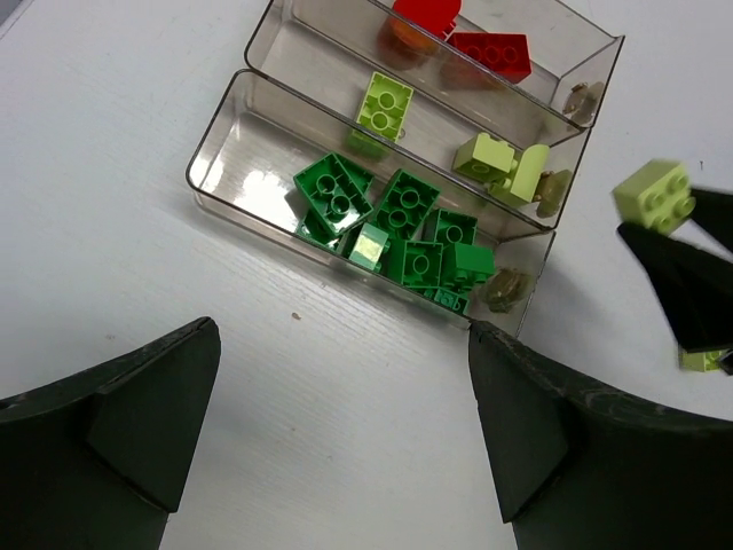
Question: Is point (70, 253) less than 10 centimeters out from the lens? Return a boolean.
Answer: false

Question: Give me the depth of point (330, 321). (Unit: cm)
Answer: roughly 32.7 centimeters

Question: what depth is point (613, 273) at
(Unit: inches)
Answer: roughly 15.5 inches

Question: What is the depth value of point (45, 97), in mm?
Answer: roughly 286 millimeters

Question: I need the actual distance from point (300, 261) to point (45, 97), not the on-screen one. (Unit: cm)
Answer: roughly 19.5 centimeters

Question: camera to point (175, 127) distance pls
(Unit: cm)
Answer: roughly 30.5 centimeters

